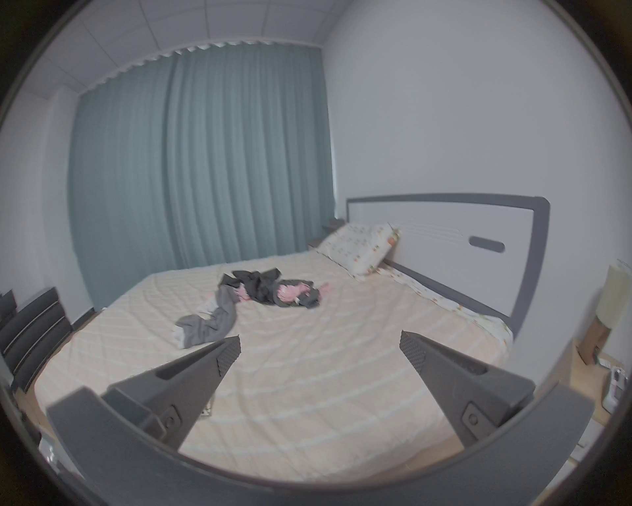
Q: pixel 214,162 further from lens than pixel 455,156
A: yes
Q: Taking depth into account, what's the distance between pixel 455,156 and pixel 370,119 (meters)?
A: 0.76m
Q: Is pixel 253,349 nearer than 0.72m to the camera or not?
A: yes
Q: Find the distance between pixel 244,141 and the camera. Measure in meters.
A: 1.40m
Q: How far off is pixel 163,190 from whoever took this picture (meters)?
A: 1.21m
